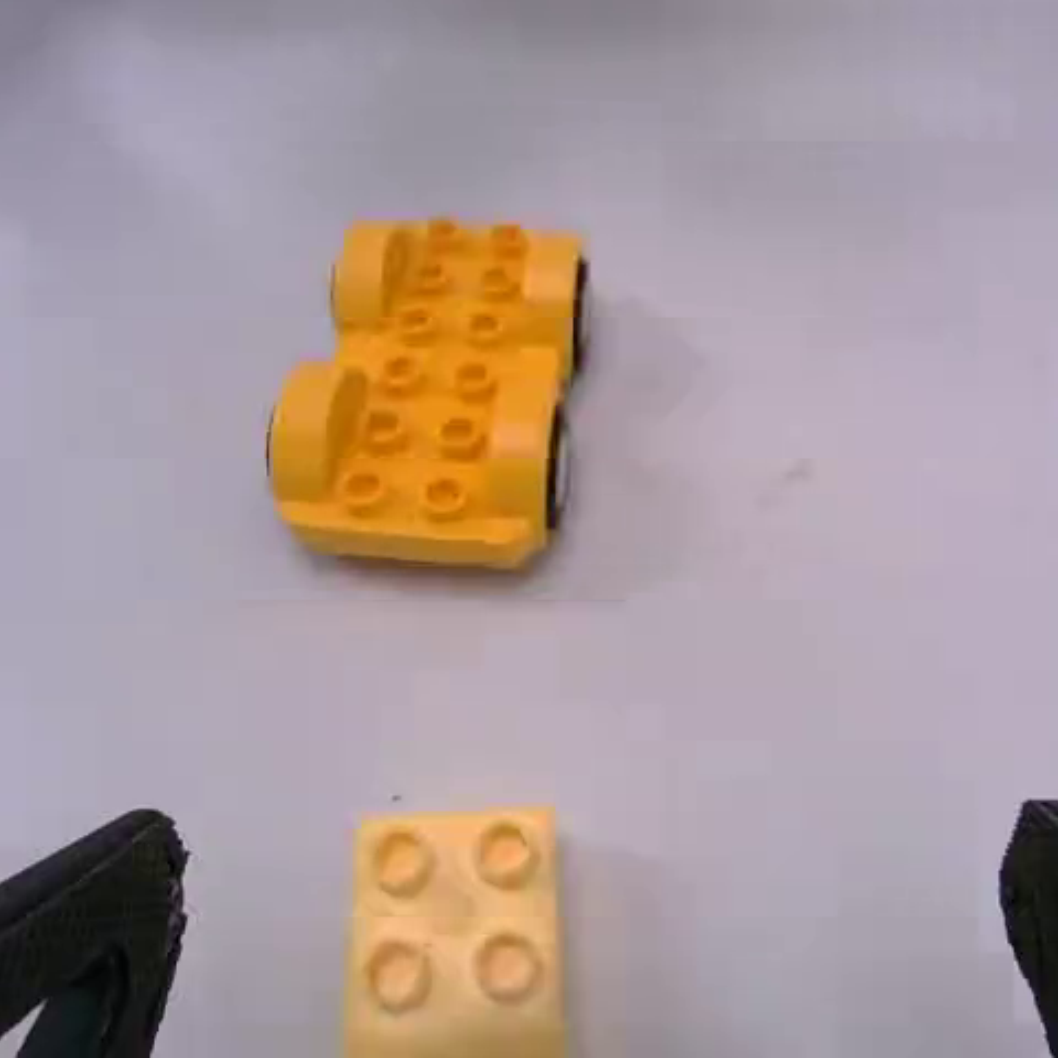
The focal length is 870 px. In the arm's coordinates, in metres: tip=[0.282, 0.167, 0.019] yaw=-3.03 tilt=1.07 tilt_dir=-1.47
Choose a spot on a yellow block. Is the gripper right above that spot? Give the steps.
Yellow block: pixel (455, 931)
Going straight down, the gripper lands at: (593, 958)
Gap right in the image: about -0.021 m
Gap up in the image: about -0.001 m
Image right, in the arm's axes = (cos(yaw), sin(yaw)) = (cos(-3.03), sin(-3.03)) = (-0.994, -0.111)
Image up, in the arm's axes = (-sin(yaw), cos(yaw)) = (0.111, -0.994)
Move = gap right * image right + gap up * image up = -0.021 * (-0.994, -0.111) + (-0.001) * (0.111, -0.994) = (0.021, 0.003) m
Target = tip + move = (0.282, 0.167) + (0.021, 0.003) = (0.303, 0.170) m
Length of the move = sqrt(0.021^2 + 0.003^2) = 0.021 m
Lined up (within 0.02 m)? 0.021 >= 0.02, so no
